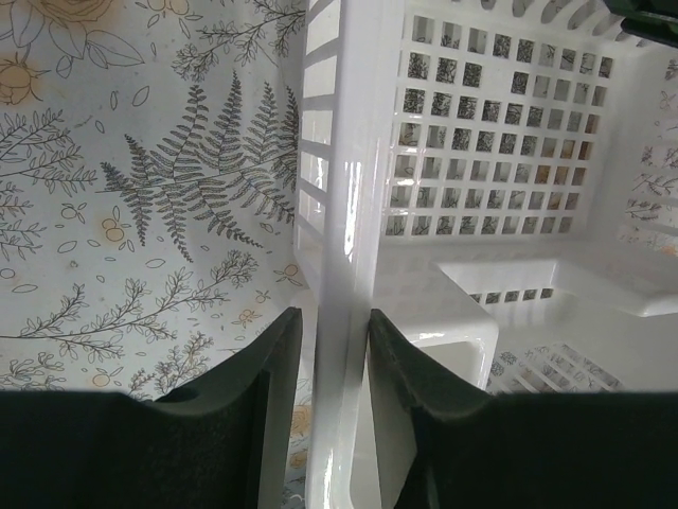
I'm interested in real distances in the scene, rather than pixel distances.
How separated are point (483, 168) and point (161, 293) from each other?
0.234 m

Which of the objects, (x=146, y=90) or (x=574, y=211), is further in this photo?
(x=574, y=211)

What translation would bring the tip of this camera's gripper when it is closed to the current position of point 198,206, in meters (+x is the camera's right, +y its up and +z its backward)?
(-0.080, 0.051, -0.091)

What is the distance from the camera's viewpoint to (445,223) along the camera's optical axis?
0.990ft

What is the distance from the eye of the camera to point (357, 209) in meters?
0.114

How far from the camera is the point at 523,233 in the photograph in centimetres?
33.7

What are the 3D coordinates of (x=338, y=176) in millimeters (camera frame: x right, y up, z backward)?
(-1, 23, -111)

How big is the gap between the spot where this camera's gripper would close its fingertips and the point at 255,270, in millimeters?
128

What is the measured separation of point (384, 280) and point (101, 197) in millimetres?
160

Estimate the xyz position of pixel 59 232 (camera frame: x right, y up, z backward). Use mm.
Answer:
(-152, 15, -218)

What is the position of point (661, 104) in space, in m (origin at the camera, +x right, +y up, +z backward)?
(0.238, 0.116, -0.303)

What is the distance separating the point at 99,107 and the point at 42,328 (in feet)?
0.416

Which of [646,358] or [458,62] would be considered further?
[646,358]

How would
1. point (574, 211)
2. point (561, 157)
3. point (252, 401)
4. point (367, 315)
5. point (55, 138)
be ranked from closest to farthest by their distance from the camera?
point (252, 401) → point (367, 315) → point (55, 138) → point (561, 157) → point (574, 211)

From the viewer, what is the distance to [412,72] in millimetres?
251

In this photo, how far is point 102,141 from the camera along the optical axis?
0.698 ft

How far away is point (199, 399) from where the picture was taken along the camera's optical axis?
0.221 feet

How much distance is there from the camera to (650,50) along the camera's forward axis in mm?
296

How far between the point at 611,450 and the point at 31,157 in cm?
25.6

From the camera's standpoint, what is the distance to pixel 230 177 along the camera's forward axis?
241 millimetres

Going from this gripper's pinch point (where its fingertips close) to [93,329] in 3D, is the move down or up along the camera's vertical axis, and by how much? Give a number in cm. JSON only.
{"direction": "down", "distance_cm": 2.2}

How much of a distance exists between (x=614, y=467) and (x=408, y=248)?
0.842ft

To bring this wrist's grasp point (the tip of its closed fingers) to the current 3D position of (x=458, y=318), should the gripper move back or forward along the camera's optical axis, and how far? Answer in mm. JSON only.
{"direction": "forward", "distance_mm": 48}

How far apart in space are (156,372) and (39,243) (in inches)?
4.01

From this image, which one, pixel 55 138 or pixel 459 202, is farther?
pixel 459 202

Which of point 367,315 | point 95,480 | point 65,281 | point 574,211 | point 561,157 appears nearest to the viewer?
point 95,480

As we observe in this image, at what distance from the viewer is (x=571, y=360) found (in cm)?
33.8
